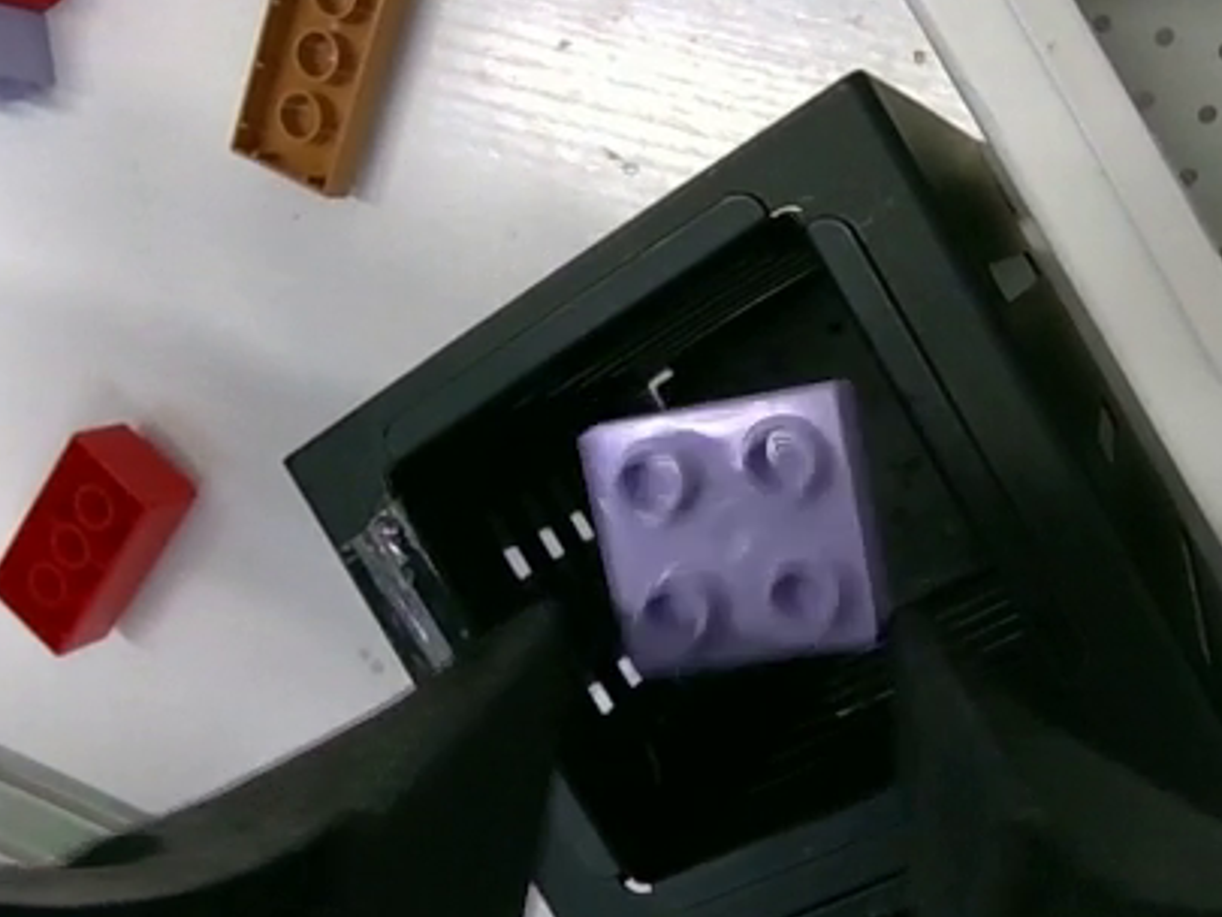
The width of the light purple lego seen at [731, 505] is 34 millimetres.
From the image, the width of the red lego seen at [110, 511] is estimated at 36 millimetres.
